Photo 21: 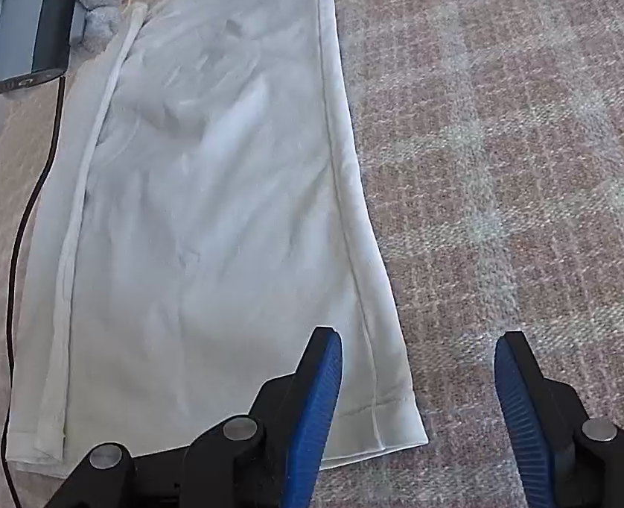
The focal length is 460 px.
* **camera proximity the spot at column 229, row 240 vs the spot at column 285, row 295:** spot at column 285, row 295
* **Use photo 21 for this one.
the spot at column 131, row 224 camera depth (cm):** 26
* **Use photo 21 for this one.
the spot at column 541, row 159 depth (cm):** 15
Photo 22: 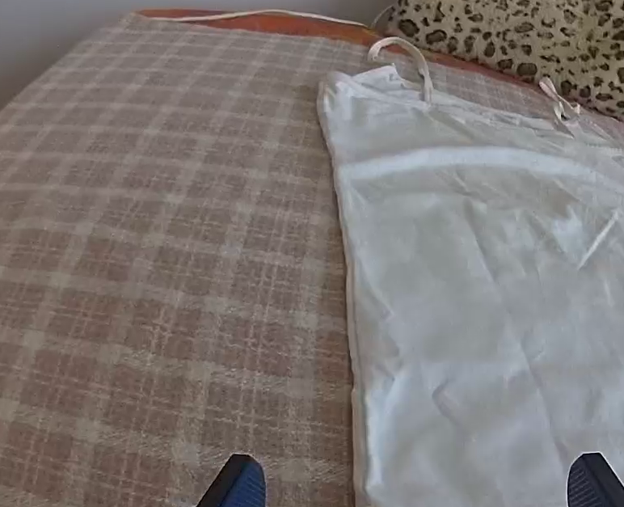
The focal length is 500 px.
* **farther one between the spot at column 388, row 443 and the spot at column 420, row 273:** spot at column 420, row 273
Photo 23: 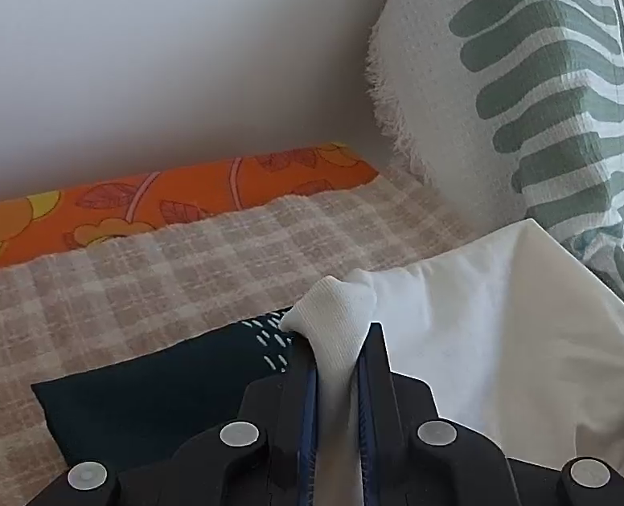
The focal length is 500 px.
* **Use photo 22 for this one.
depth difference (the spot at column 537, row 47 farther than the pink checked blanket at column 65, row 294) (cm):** 33
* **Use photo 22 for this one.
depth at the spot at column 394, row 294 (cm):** 27
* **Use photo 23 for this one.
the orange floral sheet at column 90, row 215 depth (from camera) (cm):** 33
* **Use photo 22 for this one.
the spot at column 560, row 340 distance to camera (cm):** 26
